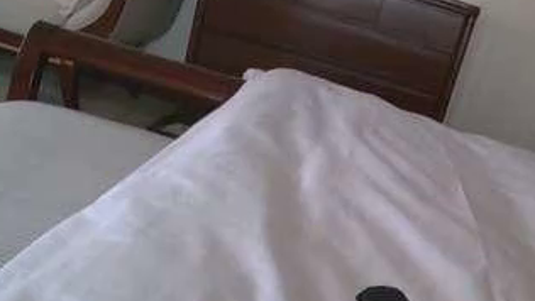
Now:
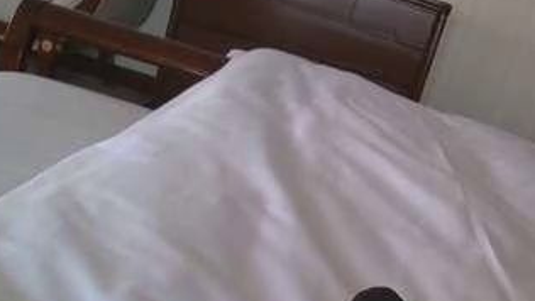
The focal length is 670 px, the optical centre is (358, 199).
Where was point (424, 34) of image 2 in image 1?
[451, 38]
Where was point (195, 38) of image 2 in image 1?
[216, 49]
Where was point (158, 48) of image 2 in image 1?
[169, 70]
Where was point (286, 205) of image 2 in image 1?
[281, 294]
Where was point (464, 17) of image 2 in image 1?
[493, 20]
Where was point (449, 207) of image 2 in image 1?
[468, 274]
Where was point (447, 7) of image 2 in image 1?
[475, 10]
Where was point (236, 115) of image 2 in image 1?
[238, 165]
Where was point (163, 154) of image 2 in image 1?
[149, 229]
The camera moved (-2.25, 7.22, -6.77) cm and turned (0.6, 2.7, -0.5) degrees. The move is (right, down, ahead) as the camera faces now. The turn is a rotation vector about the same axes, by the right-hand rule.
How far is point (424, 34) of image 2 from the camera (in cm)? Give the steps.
In image 1: (451, 38)
Lens distortion: small
Without the rotation = (451, 38) rotated by (-0.6, -2.7, 0.5) degrees = (420, 47)
Shift in y = 47 − 34 = 13 px
Pixels from centre = 47 − 199 = -152 px
Depth = (focal length × move down − pixels from centre × move ahead) ÷ shift = (670 × 7.22 − (-152) × (-6.77)) ÷ 13 = (4837.4 − 1029.04) ÷ 13 = 3808.36 ÷ 13 = 293.0 cm
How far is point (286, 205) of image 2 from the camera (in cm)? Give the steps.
In image 1: (281, 294)
Lens distortion: small
Without the rotation = (281, 294) rotated by (-0.6, -2.7, 0.5) degrees = (248, 301)
Shift in y = 301 − 205 = 96 px
Pixels from centre = 301 − 199 = 102 px
Depth = (focal length × move down − pixels from centre × move ahead) ÷ shift = (670 × 7.22 − 102 × (-6.77)) ÷ 96 = (4837.4 − (-690.54)) ÷ 96 = 5527.94 ÷ 96 = 57.6 cm
